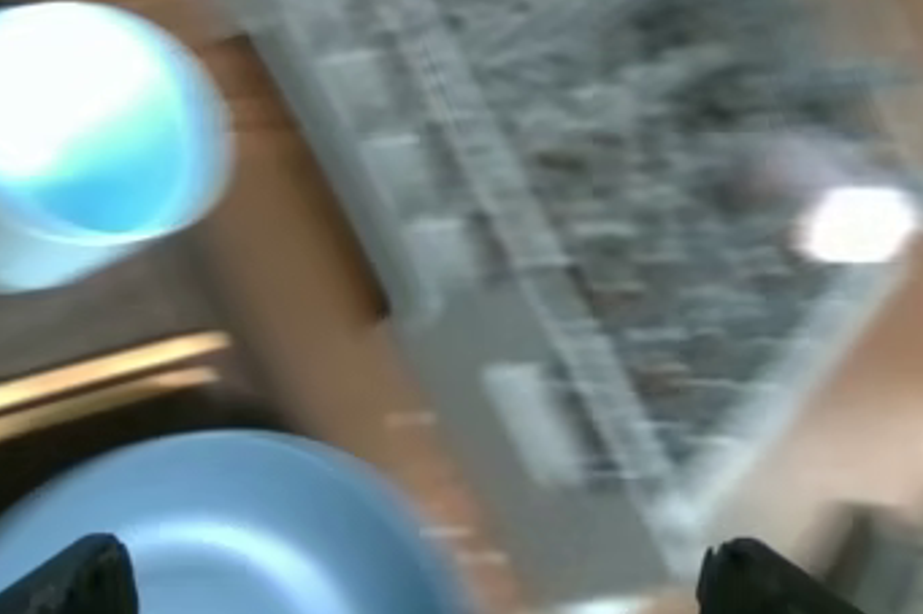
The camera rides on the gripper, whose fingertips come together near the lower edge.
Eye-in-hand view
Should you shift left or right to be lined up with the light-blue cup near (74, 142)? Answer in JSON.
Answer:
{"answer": "left"}
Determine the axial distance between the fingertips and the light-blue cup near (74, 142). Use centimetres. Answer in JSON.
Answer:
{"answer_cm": 21.7}
